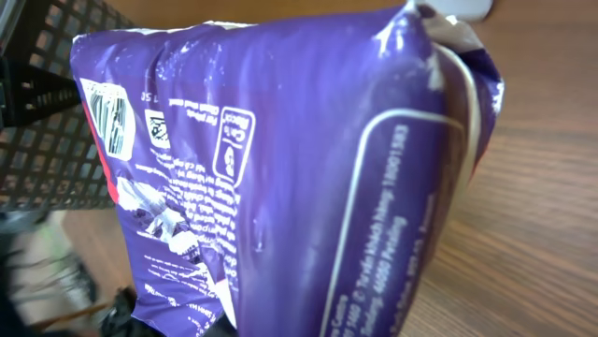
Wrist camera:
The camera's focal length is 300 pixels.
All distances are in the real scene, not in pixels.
Prompt: From the spot at (564,77), how far is the spot at (569,76)?
Response: 0.3 cm

Prompt: From the spot at (91,257), how far is the spot at (68,196)?
[A] 41.5 cm
[B] 21.7 cm
[C] 79.3 cm
Response: B

Prompt: From the spot at (35,163), how far is the spot at (72,171)?
[A] 21.9 cm
[B] 5.8 cm
[C] 3.0 cm
[D] 11.3 cm
Response: B

Prompt: Work out how far the spot at (564,77) is from the camera's viewpoint.
[A] 15.6 cm
[B] 28.5 cm
Response: B

Prompt: How far off is the spot at (545,237) from whoever took this picture?
[A] 18.6 cm
[B] 26.8 cm
Response: B

